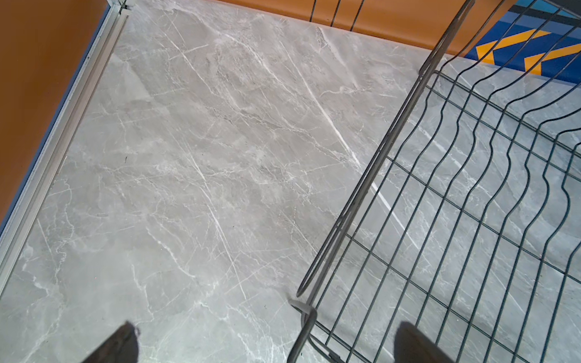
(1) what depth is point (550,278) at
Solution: 39 cm
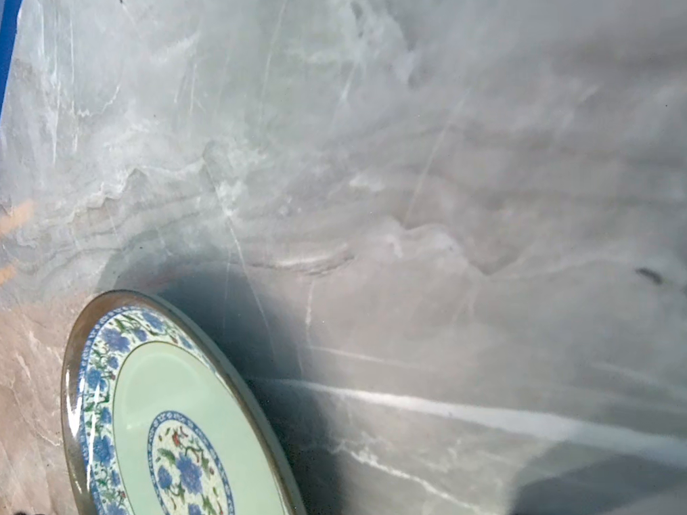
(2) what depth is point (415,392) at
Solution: 11 cm
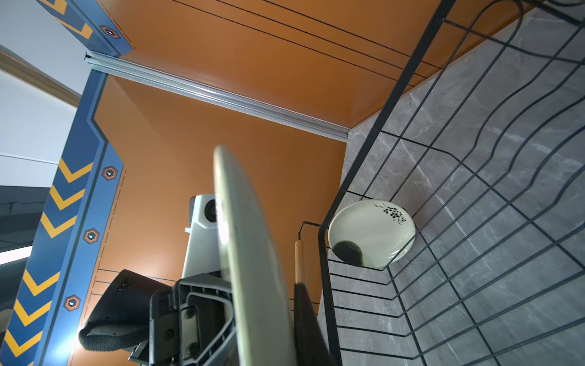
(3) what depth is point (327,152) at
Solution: 83 cm
